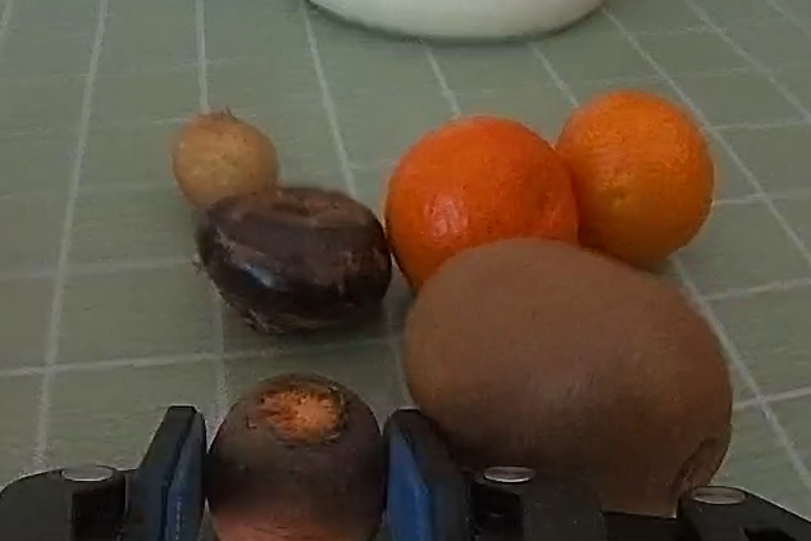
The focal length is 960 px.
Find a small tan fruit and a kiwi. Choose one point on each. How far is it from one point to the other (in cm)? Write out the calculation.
Small tan fruit: pixel (223, 155), depth ≈ 22.5 cm
Kiwi: pixel (565, 367), depth ≈ 13.4 cm
Difference across the image ≈ 6.6 cm
Depth difference = 22.5 − 13.4 = 9.1 cm
Straight-line distance = √(difference across the image² + depth difference²) = √(6.6² + 9.1²) = 11.2 cm
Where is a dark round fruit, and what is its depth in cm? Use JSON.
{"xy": [297, 258], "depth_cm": 18.8}
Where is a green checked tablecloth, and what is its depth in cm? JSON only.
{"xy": [41, 318], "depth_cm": 21.0}
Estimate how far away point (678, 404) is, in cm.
13.1
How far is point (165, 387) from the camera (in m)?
0.192
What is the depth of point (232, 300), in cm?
19.4
